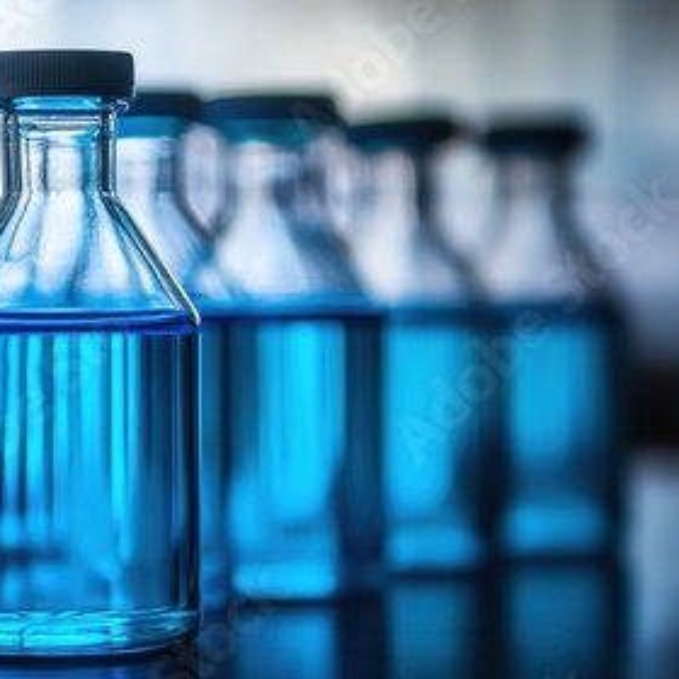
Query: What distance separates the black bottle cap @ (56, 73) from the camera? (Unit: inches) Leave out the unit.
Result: 31.8
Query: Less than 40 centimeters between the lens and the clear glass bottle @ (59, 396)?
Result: no
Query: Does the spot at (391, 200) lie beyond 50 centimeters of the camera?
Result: yes
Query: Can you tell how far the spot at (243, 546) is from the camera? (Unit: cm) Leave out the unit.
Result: 91.6
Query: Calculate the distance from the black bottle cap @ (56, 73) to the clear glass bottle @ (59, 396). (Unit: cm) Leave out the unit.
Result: 8.9
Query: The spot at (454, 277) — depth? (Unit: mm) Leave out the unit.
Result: 1032
